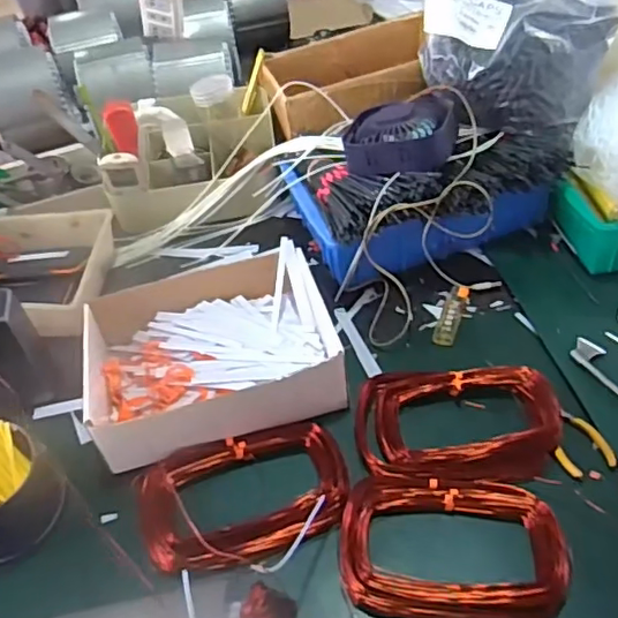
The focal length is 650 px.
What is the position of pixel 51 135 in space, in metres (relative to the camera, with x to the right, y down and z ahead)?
(-0.391, -0.263, 0.968)

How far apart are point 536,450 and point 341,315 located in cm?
25.9

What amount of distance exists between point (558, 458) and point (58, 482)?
1.525 feet

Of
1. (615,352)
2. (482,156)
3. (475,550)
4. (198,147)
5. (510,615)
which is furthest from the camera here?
(198,147)

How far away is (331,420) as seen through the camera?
0.652m

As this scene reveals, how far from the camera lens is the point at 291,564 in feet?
1.766

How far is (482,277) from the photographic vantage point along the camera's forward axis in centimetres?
77.1

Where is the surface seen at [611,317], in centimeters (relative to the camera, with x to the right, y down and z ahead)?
(32.2, 0.9, 68.9)

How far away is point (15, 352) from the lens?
662 millimetres

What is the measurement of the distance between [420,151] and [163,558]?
47.1cm

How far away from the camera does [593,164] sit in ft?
2.343

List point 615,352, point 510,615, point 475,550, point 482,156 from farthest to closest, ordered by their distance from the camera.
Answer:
1. point 482,156
2. point 615,352
3. point 475,550
4. point 510,615

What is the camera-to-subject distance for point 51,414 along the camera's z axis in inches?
27.65

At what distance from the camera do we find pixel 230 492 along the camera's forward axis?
595 mm

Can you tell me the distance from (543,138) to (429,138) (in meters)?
0.157

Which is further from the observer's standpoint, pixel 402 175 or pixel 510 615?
pixel 402 175

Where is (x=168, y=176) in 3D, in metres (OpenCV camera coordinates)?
(-0.193, -0.182, 0.879)

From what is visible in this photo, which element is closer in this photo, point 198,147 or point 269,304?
point 269,304

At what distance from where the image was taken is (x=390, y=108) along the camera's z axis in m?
0.733

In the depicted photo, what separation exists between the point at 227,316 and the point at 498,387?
295 millimetres

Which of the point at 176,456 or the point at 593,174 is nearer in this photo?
the point at 176,456

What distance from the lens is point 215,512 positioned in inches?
23.05

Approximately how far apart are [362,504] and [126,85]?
2.280ft
